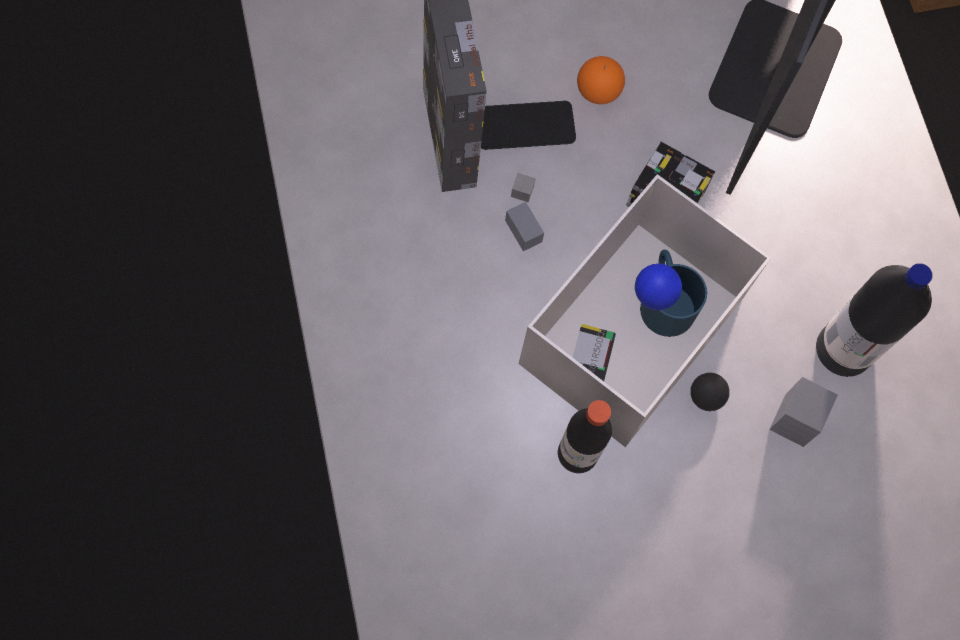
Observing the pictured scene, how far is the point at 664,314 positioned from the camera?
1.854 m

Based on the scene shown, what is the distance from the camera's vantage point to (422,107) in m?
2.042

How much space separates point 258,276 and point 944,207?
1.333 metres

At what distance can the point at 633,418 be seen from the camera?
1.749 m

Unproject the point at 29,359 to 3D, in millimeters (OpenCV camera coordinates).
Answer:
(-894, 78, 2547)

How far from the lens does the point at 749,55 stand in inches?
82.31

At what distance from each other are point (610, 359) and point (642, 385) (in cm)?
6.1

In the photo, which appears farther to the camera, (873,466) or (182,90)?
(182,90)

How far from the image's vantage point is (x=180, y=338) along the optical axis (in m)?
2.576

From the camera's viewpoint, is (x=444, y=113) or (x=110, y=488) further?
(x=110, y=488)

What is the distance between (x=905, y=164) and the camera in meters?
2.049

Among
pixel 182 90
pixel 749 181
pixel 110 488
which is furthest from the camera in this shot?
pixel 182 90

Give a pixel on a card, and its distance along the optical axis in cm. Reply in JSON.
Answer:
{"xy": [594, 349], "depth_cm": 191.7}

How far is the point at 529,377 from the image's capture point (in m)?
1.902

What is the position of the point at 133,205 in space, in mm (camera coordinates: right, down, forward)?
(-720, -238, 2666)

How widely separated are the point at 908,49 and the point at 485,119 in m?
1.307

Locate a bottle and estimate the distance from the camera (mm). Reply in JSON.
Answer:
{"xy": [875, 319], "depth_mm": 1721}

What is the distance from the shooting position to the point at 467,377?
6.226ft

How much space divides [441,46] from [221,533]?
3.758ft
